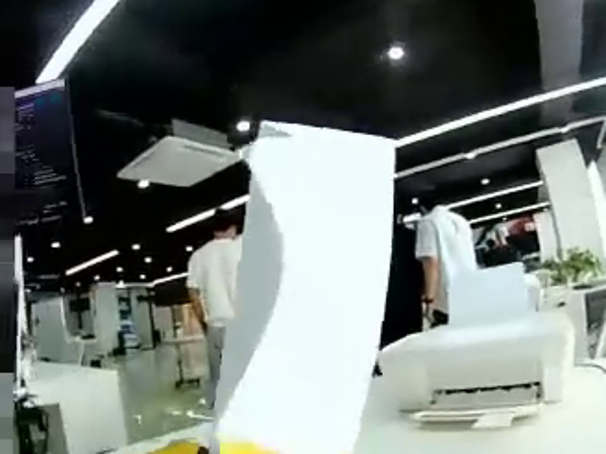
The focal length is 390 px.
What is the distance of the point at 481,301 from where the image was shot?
93.1 centimetres

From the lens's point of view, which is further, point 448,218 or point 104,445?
point 448,218

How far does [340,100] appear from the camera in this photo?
3.558m

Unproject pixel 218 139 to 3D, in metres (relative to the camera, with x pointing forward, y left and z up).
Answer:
(3.428, 0.736, 0.807)

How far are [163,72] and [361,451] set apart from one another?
284.1cm

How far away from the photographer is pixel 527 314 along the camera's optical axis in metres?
0.839

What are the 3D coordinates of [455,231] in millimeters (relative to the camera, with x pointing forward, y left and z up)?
(2353, -979, -9)

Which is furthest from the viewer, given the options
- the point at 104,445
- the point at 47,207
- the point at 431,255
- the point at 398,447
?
the point at 431,255

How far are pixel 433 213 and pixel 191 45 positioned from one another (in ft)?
6.502

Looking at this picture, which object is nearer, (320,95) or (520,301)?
(520,301)

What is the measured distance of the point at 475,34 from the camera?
2.730m

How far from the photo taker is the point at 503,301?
2.949 ft

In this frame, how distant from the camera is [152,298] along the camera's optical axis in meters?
4.771

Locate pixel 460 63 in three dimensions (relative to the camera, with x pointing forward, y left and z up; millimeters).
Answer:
(3138, -1510, 1481)

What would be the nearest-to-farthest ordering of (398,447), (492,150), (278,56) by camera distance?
(398,447) < (278,56) < (492,150)

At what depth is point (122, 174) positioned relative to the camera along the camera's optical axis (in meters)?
3.373

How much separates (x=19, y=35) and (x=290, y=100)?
231.2 centimetres

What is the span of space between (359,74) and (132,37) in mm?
1880

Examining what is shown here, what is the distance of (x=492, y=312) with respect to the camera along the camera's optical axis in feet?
2.944

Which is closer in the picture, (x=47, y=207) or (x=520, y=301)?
(x=47, y=207)

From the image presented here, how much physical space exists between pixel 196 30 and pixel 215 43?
20.1 centimetres

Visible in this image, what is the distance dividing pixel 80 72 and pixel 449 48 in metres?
2.932

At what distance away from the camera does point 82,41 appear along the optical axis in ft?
5.445
